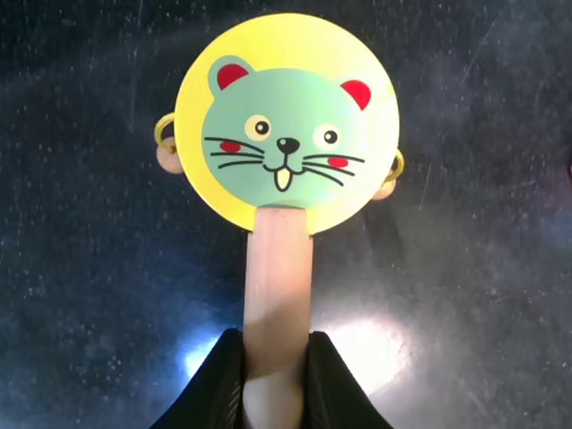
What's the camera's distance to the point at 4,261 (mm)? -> Looks like 209 millimeters.
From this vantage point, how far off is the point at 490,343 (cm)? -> Maybe 22.3 centimeters.
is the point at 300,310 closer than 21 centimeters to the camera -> yes
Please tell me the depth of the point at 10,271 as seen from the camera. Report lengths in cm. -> 20.9 centimeters or so.
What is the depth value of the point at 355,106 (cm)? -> I'd estimate 8.6 centimeters.
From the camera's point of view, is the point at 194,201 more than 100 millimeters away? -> yes
